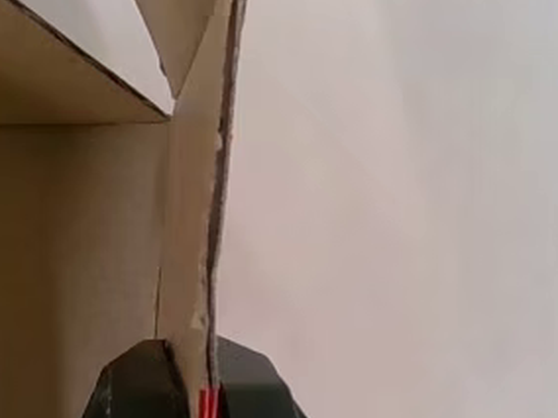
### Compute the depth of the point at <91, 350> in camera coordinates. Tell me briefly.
The camera sees the point at <91, 350> at a depth of 12.5 cm.

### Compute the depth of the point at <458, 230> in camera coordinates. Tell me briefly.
The camera sees the point at <458, 230> at a depth of 15.4 cm.

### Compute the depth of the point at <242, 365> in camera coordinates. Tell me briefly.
The camera sees the point at <242, 365> at a depth of 7.5 cm.

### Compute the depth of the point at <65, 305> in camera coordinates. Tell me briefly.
The camera sees the point at <65, 305> at a depth of 12.8 cm.

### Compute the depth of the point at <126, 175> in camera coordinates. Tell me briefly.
The camera sees the point at <126, 175> at a depth of 13.1 cm.

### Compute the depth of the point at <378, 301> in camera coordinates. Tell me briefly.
The camera sees the point at <378, 301> at a depth of 15.2 cm.

